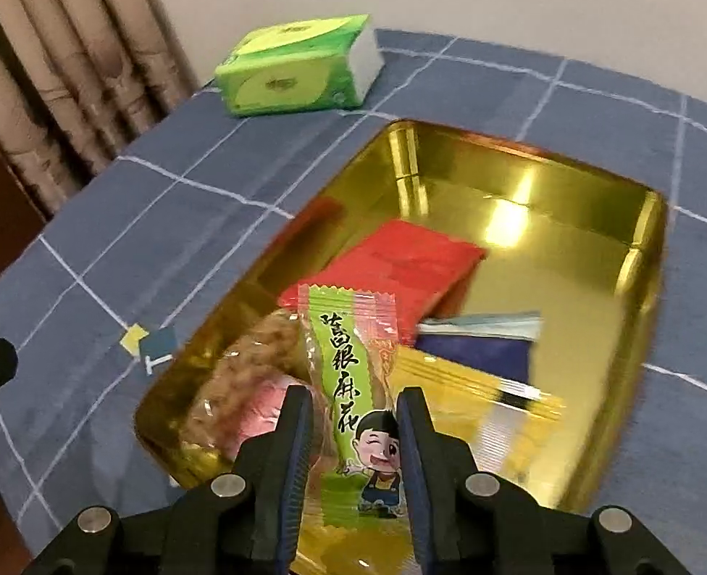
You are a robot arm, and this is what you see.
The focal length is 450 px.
> Please report the distance between the lens and the point at column 436, row 102. Roughly is fine.
About 35 cm
> Locate the green tissue pack with one point.
column 296, row 64
> Camera-to-gold tin located at column 639, row 257 range? Roughly is fine.
About 22 cm
> Locate the green snack packet with one point.
column 357, row 372
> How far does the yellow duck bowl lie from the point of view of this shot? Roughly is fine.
I'd need a view that shows the yellow duck bowl, and this one doesn't.
> What's the distance to the red packet from the camera position? Roughly is fine.
About 22 cm
> How far away from the viewer does the point at column 698, row 518 sit? Roughly is fine.
About 14 cm
